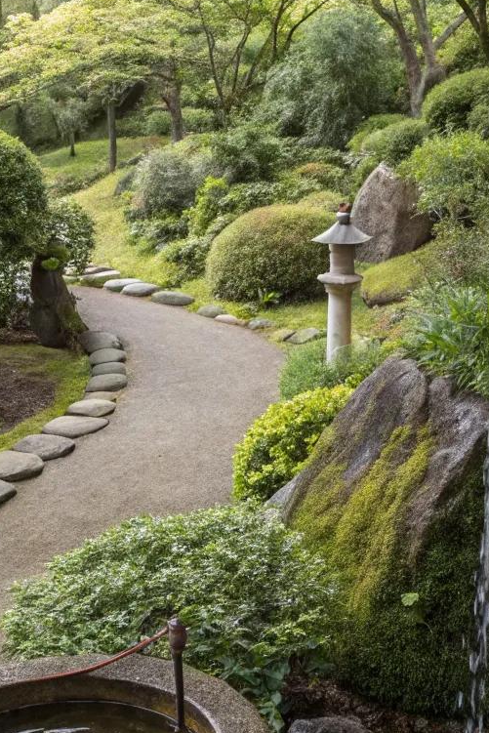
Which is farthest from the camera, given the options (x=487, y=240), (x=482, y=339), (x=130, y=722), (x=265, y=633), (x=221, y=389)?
(x=221, y=389)

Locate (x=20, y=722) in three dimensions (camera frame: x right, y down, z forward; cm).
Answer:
(-87, 138, 330)

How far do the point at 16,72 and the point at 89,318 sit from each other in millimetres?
11433

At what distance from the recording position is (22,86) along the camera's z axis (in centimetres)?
2091

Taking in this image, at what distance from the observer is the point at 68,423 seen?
9.18 m

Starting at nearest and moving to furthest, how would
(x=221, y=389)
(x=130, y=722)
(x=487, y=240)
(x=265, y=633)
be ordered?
1. (x=130, y=722)
2. (x=265, y=633)
3. (x=487, y=240)
4. (x=221, y=389)

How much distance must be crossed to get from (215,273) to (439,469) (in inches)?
393

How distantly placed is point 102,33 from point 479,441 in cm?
1653

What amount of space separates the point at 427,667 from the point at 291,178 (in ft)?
42.9

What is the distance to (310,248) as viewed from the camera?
13.5 metres

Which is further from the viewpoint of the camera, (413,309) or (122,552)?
(413,309)

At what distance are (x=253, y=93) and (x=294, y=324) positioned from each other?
36.4 feet

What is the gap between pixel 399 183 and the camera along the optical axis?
498 inches

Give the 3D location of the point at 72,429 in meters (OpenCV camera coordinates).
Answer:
(-1.77, 0.66, 9.02)

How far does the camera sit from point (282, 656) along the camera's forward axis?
4.24 meters

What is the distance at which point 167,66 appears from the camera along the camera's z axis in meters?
21.4

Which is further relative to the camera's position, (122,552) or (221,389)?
(221,389)

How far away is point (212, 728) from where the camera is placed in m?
3.02

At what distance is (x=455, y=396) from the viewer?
16.5 ft

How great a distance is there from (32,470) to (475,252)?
4598 millimetres

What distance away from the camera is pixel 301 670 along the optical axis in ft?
15.5

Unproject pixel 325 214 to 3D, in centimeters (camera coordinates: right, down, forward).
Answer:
(127, -235, 1395)

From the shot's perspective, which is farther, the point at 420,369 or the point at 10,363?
the point at 10,363
